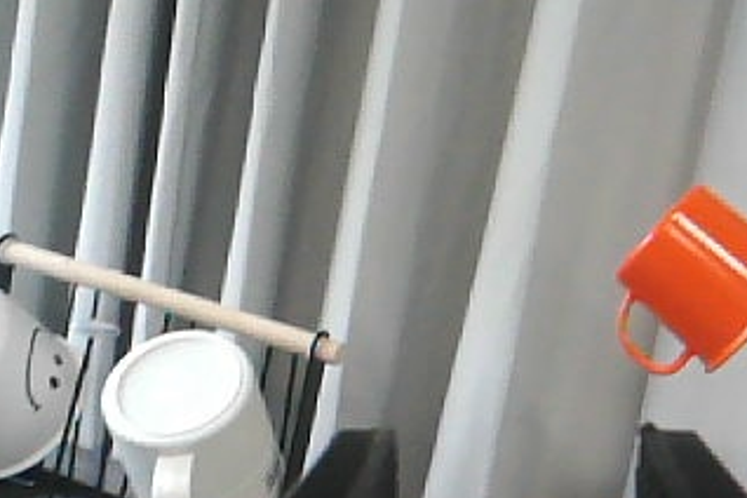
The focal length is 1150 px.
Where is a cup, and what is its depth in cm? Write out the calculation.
Pixel: (184, 412)
Opposite edges: (125, 470), (268, 424)
Apparent size = sqrt((268 - 125)**2 + (470 - 424)**2) = 150 px
Real size ~ 7.4 cm
Depth = focal length * real size / apparent size = 1150 * 7.4 / 150 = 56.7 cm
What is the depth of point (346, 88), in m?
0.823
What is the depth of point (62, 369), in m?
0.671
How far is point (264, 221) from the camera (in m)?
0.818
